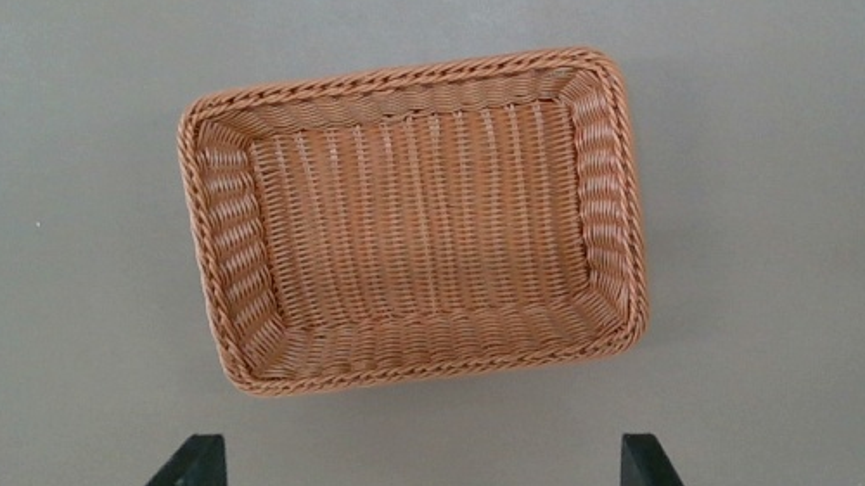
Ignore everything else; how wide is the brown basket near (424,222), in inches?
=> 13.0
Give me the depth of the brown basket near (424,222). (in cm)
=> 56.8
